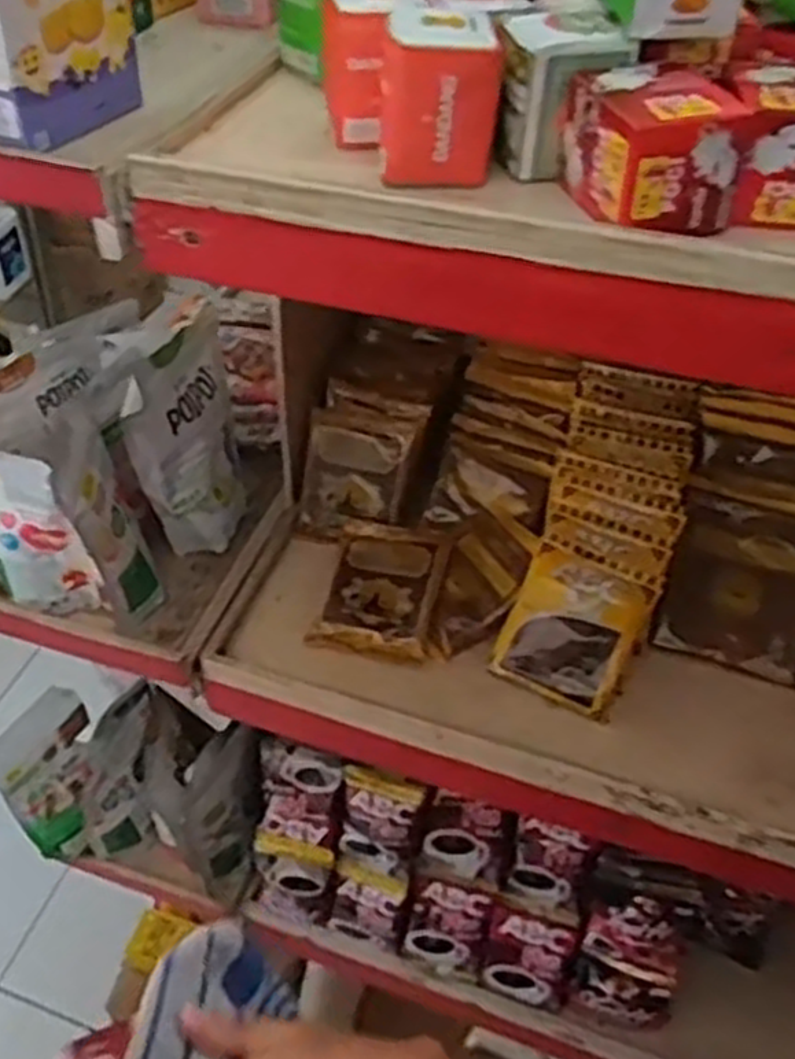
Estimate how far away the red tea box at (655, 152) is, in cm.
46.0
